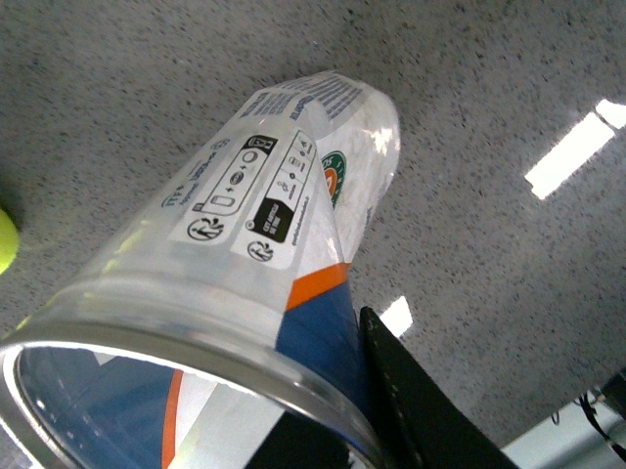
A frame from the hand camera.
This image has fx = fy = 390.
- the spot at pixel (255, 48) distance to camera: 231 mm
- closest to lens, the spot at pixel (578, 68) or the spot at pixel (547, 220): The spot at pixel (578, 68)
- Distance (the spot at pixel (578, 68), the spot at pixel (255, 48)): 186 mm
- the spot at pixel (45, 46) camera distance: 242 mm
